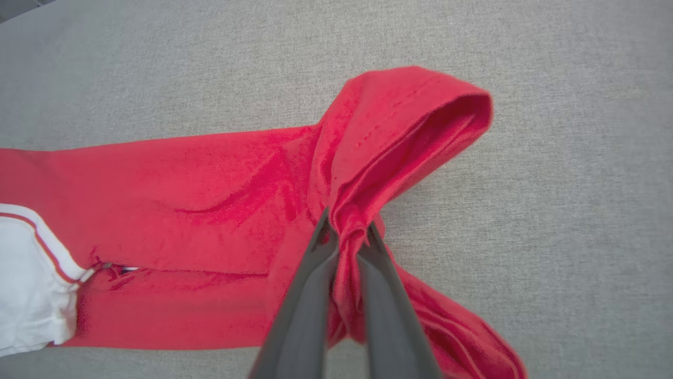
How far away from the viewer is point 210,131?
0.195 metres

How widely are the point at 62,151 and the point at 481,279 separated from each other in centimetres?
32.8

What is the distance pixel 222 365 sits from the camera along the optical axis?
163 millimetres

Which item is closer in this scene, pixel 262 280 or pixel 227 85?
pixel 262 280

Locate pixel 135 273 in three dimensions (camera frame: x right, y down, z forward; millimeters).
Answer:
(-141, 59, 176)

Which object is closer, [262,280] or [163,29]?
[262,280]

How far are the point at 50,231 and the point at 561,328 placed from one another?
33.3 cm

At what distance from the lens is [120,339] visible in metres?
0.178

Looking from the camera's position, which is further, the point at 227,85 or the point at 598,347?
the point at 227,85

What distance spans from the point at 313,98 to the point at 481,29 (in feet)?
0.423

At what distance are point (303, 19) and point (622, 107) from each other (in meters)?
0.230

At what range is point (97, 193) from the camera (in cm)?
18.8

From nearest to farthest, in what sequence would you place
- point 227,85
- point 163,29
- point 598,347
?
point 598,347, point 227,85, point 163,29

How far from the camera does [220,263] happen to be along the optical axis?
0.164 meters

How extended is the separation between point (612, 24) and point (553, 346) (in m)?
0.214

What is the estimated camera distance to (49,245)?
0.171 meters

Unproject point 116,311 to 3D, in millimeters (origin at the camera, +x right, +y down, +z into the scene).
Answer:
(-157, 87, 178)

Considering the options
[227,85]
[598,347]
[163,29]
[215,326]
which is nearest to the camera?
[598,347]

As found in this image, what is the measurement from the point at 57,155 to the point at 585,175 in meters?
0.383

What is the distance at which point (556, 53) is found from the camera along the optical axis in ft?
0.537

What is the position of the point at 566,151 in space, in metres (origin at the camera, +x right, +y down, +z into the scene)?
(0.136, -0.022, 0.147)

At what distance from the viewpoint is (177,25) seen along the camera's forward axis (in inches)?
9.39

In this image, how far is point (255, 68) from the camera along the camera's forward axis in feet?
0.666
